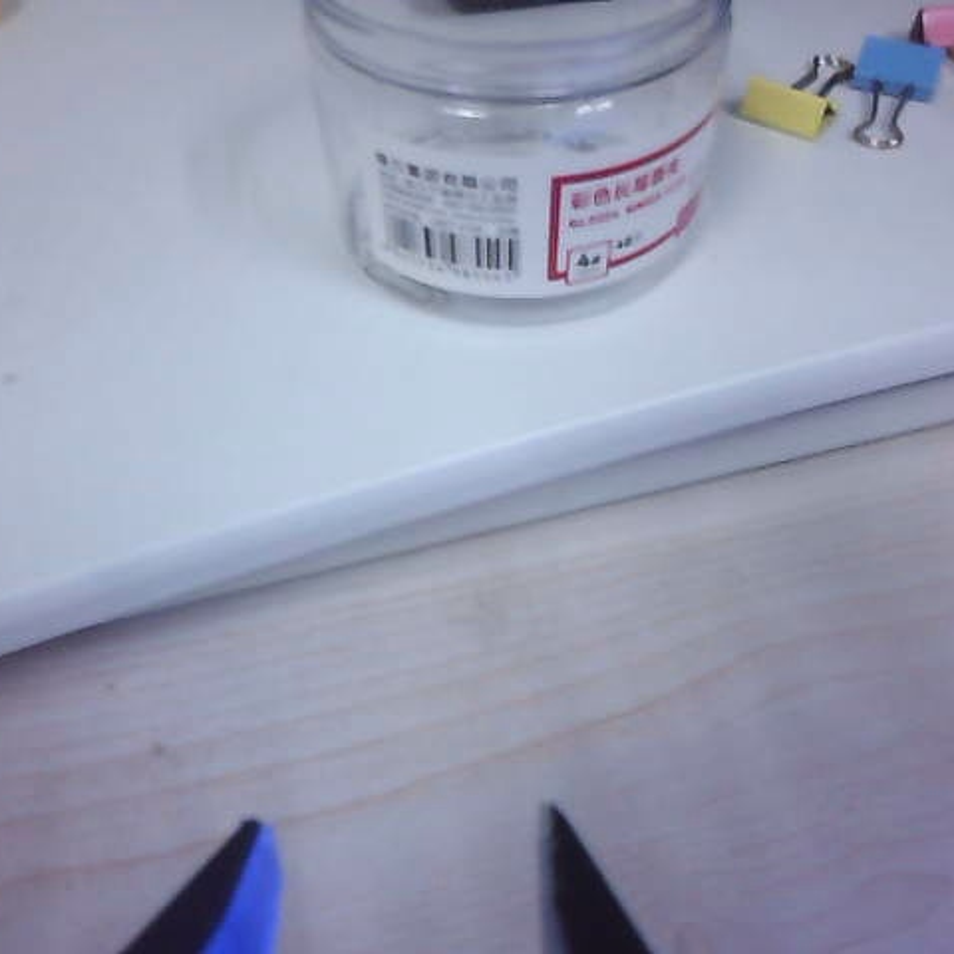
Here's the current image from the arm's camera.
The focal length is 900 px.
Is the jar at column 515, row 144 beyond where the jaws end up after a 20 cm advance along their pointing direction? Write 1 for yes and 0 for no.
0

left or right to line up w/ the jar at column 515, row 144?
right

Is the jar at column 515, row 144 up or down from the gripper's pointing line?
up

